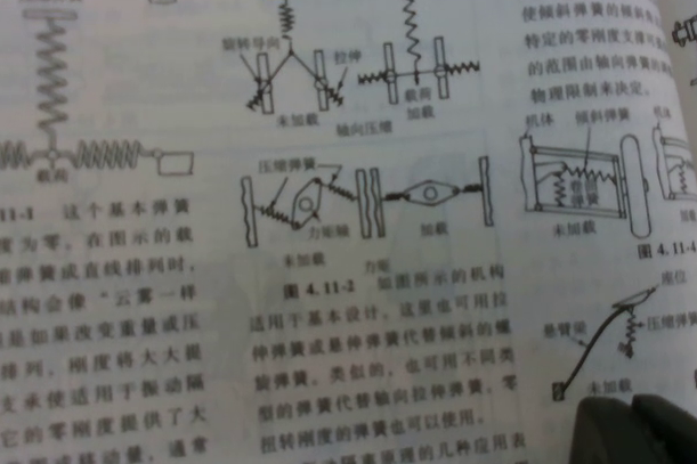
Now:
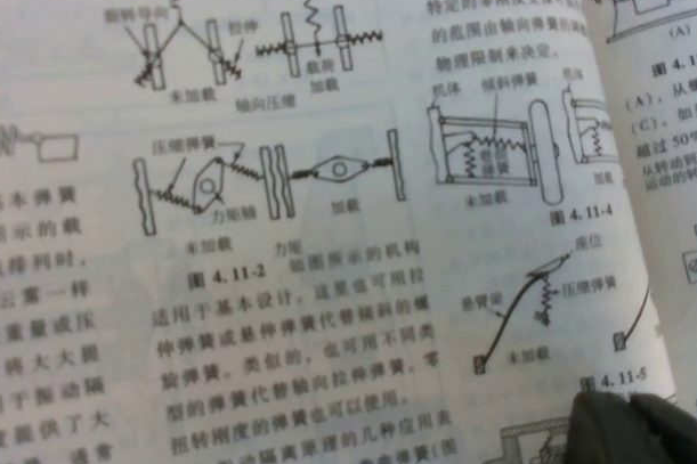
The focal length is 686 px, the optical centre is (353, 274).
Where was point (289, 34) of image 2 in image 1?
[390, 64]
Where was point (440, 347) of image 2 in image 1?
[519, 371]
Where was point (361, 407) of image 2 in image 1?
[438, 423]
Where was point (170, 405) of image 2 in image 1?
[262, 406]
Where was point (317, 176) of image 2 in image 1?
[409, 199]
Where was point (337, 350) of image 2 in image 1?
[418, 366]
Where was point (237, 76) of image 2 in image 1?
[339, 103]
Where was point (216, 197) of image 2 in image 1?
[313, 215]
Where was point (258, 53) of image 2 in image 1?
[360, 81]
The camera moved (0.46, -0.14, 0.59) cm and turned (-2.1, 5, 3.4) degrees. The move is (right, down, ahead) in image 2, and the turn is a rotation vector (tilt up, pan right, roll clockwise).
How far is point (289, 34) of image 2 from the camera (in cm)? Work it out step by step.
In image 1: (390, 64)
Lens distortion: small
Corrected for the turn = (390, 64) rotated by (2.1, -5, -3.4) degrees = (317, 36)
Shift in x = 317 − 289 = 28 px
Pixels from centre = 317 − 353 = -36 px
Depth = (focal length × move right − pixels from centre × move ahead) / shift = (686 × 0.46 − (-36) × 0.59) / 28 = (315.56 − (-21.24)) / 28 = 336.8 / 28 = 12.0 cm
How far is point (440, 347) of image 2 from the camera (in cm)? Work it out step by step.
In image 1: (519, 371)
Lens distortion: small
Corrected for the turn = (519, 371) rotated by (2.1, -5, -3.4) degrees = (461, 336)
Shift in x = 461 − 440 = 21 px
Pixels from centre = 461 − 353 = 108 px
Depth = (focal length × move right − pixels from centre × move ahead) / shift = (686 × 0.46 − 108 × 0.59) / 21 = (315.56 − 63.72) / 21 = 251.84 / 21 = 12.0 cm
